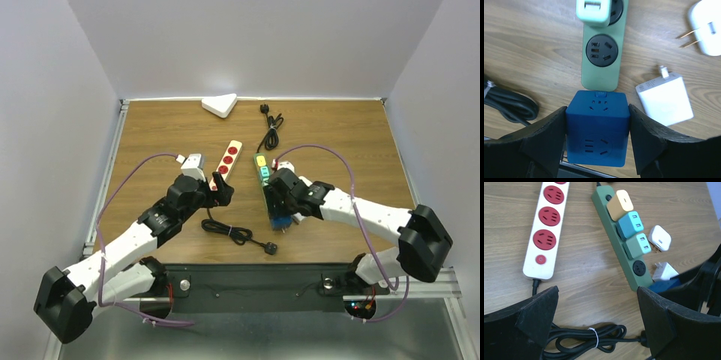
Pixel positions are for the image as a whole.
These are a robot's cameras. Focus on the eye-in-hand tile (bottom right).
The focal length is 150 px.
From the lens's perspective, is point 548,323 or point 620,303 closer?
point 548,323

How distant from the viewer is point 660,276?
35.4 centimetres

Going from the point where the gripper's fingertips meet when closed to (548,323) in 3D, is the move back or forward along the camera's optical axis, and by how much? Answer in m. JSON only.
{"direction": "back", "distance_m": 0.028}

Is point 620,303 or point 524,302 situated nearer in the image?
point 524,302

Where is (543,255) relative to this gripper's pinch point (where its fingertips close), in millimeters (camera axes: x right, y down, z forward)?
(-92, -45, 86)

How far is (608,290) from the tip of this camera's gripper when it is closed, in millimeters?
165

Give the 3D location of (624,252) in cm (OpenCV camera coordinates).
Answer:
(4.4, -4.4, 31.3)

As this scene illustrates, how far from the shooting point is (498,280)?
227mm

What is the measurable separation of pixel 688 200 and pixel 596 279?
479 mm

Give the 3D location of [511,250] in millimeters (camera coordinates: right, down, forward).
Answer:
(-156, -39, 242)

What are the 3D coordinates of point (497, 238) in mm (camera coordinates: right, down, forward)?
(-175, -57, 236)

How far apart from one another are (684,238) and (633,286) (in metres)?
0.282

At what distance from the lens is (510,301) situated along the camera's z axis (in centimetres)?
22.9

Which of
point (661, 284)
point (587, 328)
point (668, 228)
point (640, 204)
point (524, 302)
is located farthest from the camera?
point (668, 228)

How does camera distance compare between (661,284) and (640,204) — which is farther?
(640,204)

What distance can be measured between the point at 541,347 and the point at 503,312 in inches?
1.79

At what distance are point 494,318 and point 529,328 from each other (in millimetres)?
26

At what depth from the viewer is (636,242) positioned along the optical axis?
0.276 meters

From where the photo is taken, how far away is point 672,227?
17.74 inches

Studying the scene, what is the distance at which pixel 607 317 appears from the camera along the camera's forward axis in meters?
0.301

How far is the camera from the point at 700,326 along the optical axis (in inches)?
2.13

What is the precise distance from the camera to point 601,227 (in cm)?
33.2

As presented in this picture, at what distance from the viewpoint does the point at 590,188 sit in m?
0.336

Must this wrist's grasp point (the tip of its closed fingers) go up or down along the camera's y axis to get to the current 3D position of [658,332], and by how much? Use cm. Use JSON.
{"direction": "down", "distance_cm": 2.3}

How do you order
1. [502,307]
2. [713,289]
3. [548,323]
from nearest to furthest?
[548,323] < [713,289] < [502,307]

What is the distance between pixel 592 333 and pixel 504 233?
0.745 ft

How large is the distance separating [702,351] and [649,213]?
0.421 meters
